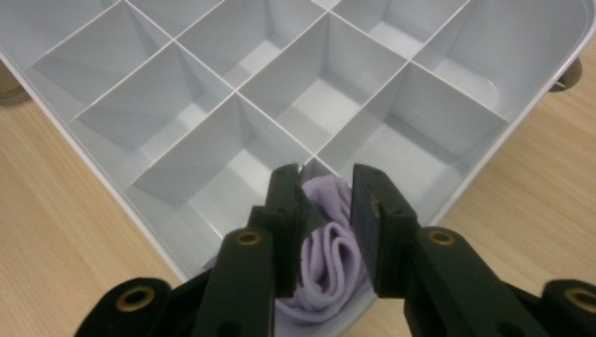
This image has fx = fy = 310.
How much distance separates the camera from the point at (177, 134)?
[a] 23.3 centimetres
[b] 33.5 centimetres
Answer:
[a] 23.3 centimetres
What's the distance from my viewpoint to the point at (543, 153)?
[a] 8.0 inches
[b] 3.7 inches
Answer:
[a] 8.0 inches
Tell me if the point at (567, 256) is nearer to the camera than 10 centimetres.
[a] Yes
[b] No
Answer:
[b] No
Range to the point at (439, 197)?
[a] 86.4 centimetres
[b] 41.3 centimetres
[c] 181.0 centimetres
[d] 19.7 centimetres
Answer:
[d] 19.7 centimetres
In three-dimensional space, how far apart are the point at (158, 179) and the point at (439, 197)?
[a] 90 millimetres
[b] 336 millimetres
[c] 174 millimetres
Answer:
[c] 174 millimetres
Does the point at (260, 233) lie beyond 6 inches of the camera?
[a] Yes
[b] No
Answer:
[b] No
